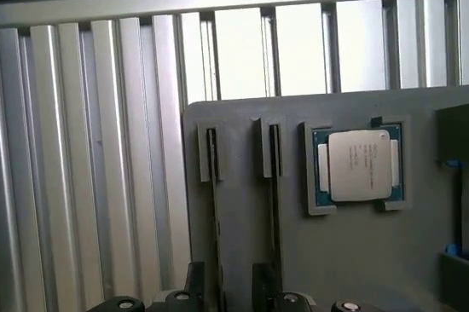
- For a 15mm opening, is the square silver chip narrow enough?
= no
